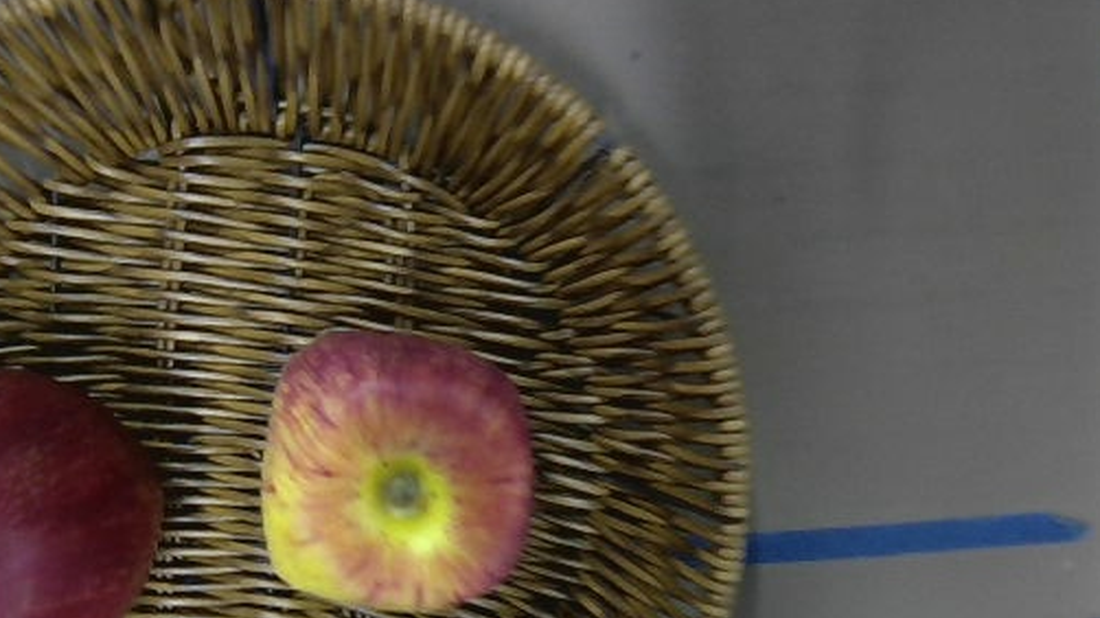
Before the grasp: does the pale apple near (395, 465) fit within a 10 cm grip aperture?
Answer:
yes
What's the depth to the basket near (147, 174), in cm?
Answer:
27.0 cm
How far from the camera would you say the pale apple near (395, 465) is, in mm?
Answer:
222 mm
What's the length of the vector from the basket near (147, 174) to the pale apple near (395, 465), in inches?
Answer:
4.6 in
